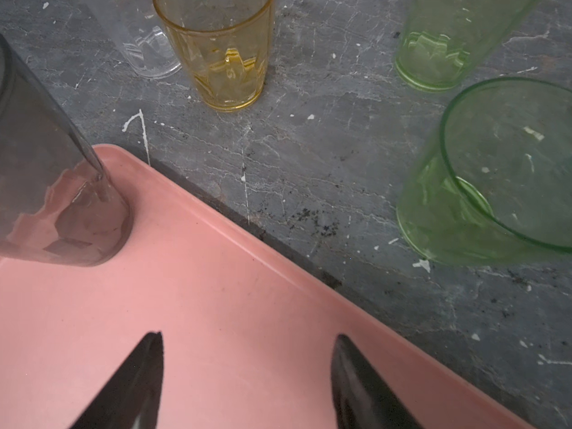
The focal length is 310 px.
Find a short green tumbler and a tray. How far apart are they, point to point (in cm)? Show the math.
Short green tumbler: pixel (517, 131), depth ≈ 17.1 cm
Tray: pixel (12, 355), depth ≈ 20.3 cm
Gap across the image ≈ 33.6 cm
Depth gap = 20.3 − 17.1 = 3.2 cm
Distance = √(gap across the image² + depth gap²) = √(33.6² + 3.2²) = 33.8 cm
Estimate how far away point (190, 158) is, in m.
0.26
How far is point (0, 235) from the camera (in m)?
0.13
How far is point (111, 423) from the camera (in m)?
0.06
